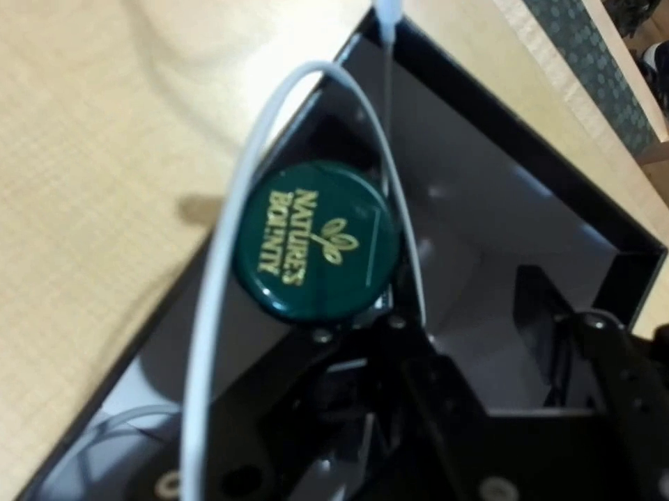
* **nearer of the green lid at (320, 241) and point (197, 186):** The green lid at (320, 241)
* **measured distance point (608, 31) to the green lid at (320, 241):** 73.4 cm
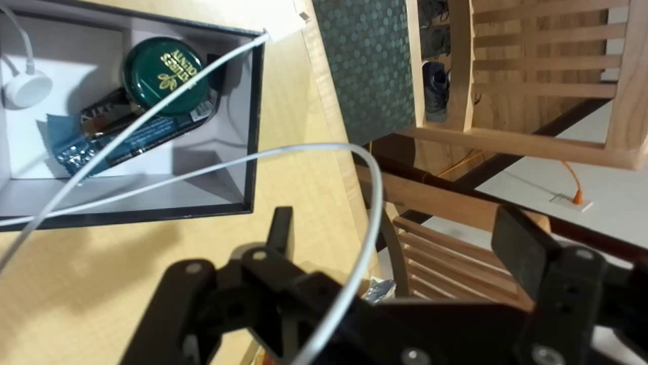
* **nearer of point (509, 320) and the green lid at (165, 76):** Point (509, 320)
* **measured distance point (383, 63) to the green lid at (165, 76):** 57.7 cm
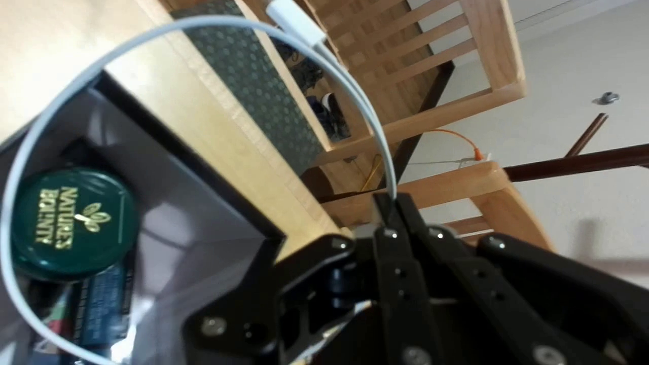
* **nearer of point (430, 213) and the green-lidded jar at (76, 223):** The green-lidded jar at (76, 223)
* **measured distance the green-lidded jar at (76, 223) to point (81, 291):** 10.1 cm
